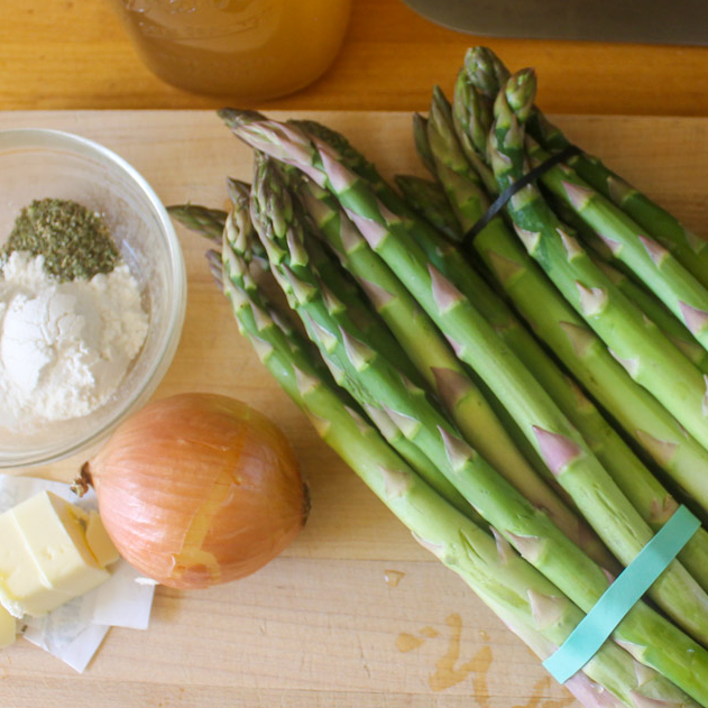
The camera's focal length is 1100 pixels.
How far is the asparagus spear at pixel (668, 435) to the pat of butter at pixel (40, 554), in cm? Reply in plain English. Straight-line distance, the asparagus spear at pixel (668, 435) to the pat of butter at pixel (40, 554): 23.4 cm.
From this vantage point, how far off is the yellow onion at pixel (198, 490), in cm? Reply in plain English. Relative to the camera, the yellow onion at pixel (198, 490) sits at a depth of 39.2 cm.
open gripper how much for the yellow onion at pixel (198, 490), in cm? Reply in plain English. To grasp the yellow onion at pixel (198, 490), the gripper must open about 8.3 cm.
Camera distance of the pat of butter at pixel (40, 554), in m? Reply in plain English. Seen from the camera, the pat of butter at pixel (40, 554) lies at a depth of 0.406 m.
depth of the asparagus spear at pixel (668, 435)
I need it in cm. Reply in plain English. Seen from the camera, the asparagus spear at pixel (668, 435) lies at a depth of 39.0 cm.
